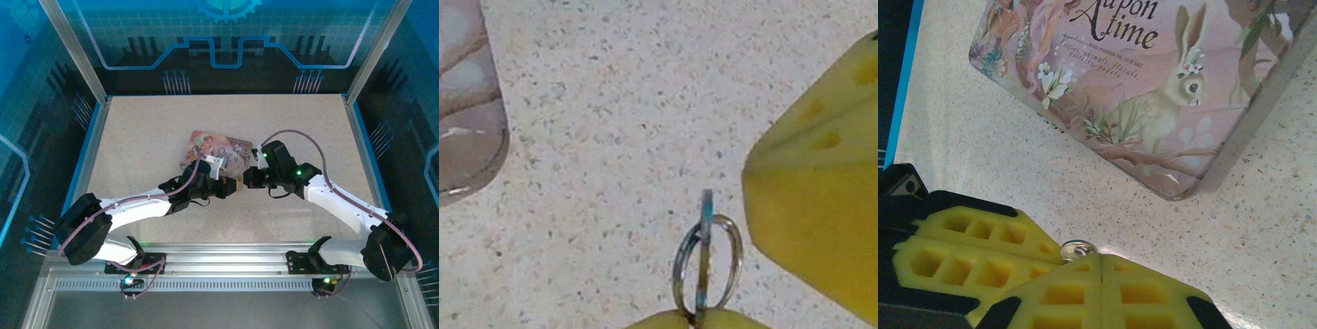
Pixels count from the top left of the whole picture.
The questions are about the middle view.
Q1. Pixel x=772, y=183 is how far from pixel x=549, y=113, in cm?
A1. approx. 17.5 cm

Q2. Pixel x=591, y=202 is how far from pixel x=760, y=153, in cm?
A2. approx. 16.7 cm

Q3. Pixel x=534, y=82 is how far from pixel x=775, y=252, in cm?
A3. approx. 17.7 cm

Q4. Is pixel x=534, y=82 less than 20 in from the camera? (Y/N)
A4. Y

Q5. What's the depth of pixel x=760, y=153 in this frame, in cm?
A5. approx. 9.7 cm

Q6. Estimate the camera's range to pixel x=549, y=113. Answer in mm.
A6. approx. 254 mm

